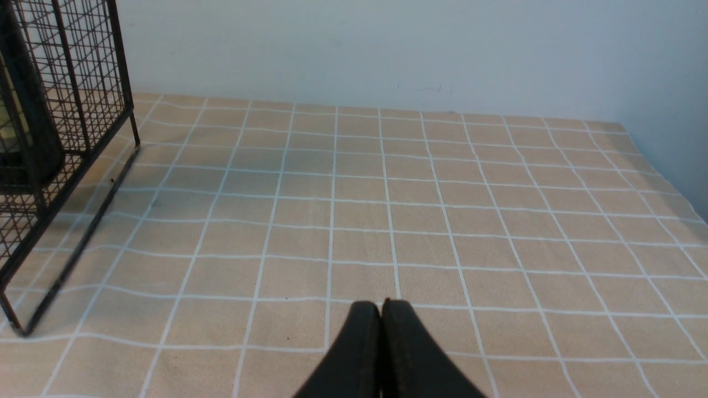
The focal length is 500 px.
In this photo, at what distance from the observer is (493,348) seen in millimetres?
313

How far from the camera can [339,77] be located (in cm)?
57.7

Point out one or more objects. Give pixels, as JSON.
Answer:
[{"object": "wire rack", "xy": [72, 111]}]

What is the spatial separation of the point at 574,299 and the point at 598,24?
1.125ft

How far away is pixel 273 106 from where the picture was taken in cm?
56.7

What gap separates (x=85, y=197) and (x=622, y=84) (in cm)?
57.3

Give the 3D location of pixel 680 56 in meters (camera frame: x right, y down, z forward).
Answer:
(0.368, -0.166, 0.565)

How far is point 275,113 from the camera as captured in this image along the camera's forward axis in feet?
1.81

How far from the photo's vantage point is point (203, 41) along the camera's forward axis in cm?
54.7

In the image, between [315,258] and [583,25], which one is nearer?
[315,258]

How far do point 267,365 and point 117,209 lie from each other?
189 millimetres

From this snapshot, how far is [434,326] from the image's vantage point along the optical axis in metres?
0.32

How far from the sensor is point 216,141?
0.49 metres

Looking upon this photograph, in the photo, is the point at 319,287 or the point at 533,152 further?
the point at 533,152

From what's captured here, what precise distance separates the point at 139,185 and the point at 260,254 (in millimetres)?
135

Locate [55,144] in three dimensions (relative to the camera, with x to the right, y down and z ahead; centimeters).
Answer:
(-20.1, -4.0, 33.9)

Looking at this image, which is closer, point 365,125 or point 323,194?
point 323,194

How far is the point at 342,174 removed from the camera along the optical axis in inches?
18.13
